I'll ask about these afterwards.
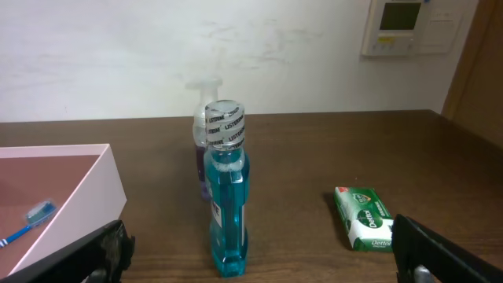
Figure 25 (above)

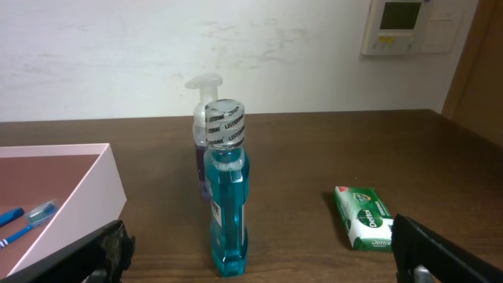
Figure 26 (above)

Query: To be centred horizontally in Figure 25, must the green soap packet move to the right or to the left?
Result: left
